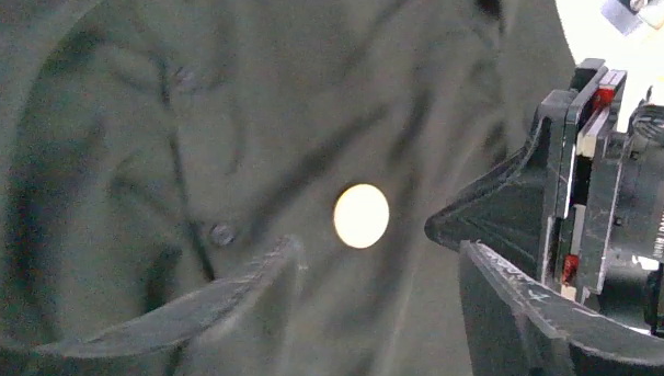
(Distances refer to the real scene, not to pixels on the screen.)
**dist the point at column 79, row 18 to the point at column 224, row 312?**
20.8 cm.

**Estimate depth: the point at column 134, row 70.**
26.2 cm.

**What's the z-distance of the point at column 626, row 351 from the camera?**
6.0 cm.

